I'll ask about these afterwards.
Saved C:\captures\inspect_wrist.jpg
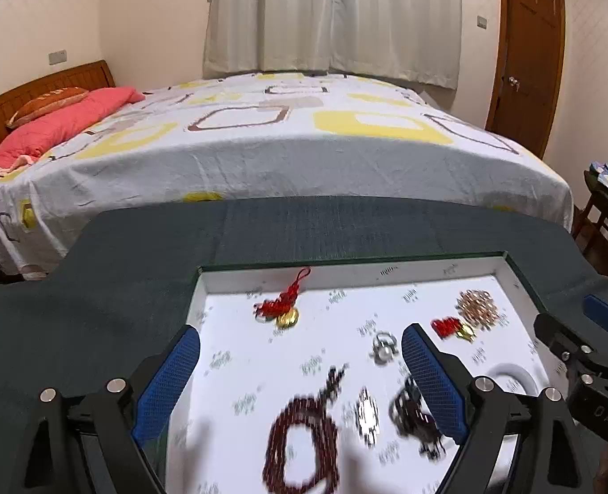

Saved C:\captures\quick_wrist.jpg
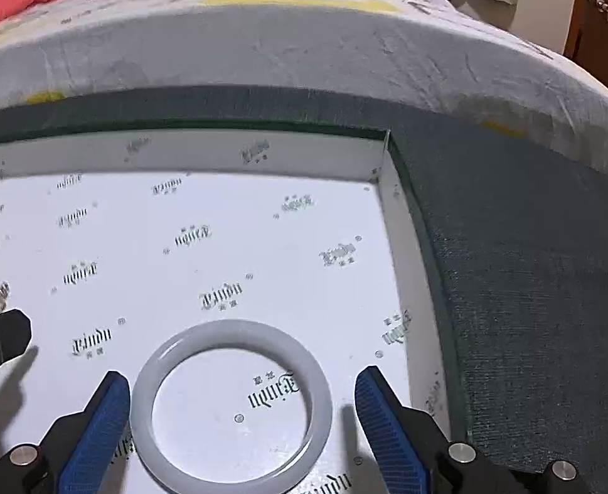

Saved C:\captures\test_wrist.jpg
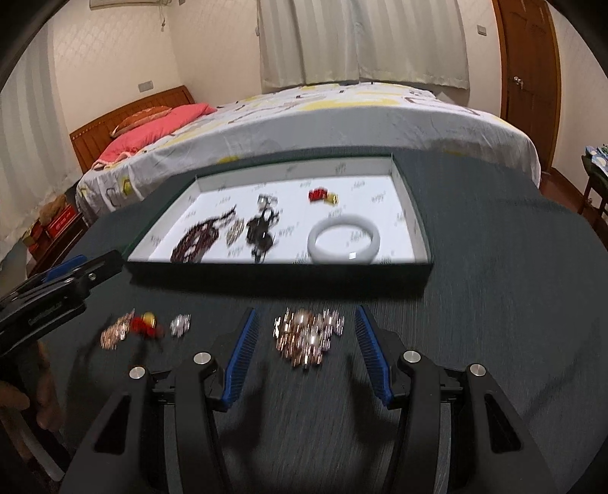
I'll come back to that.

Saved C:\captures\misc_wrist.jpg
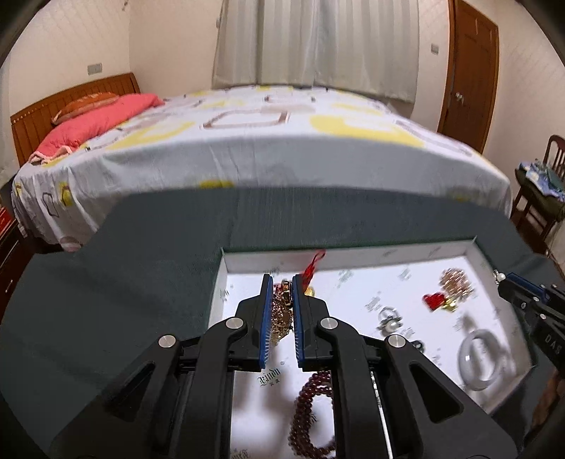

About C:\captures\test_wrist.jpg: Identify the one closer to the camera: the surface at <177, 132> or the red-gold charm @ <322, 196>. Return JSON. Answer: {"result": "red-gold charm @ <322, 196>"}
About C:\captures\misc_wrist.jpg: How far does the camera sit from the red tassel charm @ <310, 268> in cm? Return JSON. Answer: {"result_cm": 20.8}
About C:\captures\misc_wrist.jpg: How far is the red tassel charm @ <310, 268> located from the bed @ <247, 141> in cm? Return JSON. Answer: {"result_cm": 28.5}
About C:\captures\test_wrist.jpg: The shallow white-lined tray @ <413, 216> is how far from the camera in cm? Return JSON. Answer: {"result_cm": 20.6}
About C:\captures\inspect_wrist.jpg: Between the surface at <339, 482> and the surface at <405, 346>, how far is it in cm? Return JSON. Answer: {"result_cm": 11.2}
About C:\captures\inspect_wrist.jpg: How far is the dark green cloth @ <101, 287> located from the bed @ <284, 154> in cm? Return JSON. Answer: {"result_cm": 32.4}
